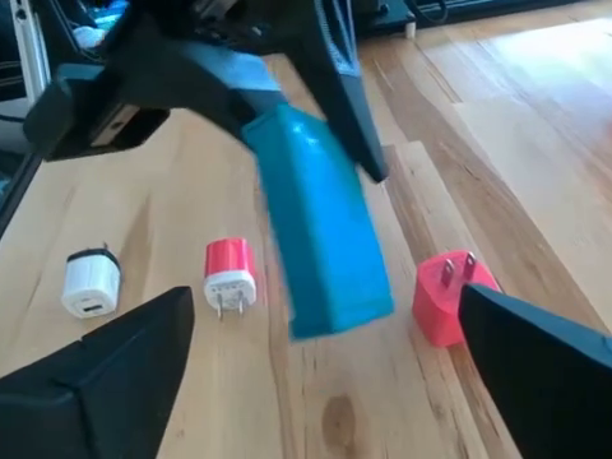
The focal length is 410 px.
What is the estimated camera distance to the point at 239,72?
0.485ft

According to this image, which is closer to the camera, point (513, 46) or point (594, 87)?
point (594, 87)

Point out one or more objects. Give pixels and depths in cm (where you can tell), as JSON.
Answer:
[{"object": "red adapter", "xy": [227, 276], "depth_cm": 24.2}, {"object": "white adapter", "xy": [89, 281], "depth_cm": 25.3}, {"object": "pink adapter", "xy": [449, 300]}]

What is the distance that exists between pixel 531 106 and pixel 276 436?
1.157 feet

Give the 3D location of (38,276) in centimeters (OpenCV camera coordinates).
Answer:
(-19.8, 3.4, 29.9)

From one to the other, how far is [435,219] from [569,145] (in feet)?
0.456

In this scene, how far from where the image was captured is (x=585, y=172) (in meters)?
0.312

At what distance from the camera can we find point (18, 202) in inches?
14.28

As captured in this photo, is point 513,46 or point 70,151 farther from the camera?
point 513,46

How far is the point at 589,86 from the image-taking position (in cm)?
38.9

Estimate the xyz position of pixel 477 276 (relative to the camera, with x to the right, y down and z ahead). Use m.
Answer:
(0.088, 0.024, 0.214)

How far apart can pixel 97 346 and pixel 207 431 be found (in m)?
0.166

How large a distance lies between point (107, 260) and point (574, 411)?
0.870 ft

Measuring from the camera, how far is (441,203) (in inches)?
12.06

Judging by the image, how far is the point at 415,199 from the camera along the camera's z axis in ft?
1.022

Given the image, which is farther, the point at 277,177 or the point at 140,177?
the point at 140,177

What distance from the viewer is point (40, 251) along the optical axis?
316 mm

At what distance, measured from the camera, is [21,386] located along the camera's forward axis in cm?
5.7
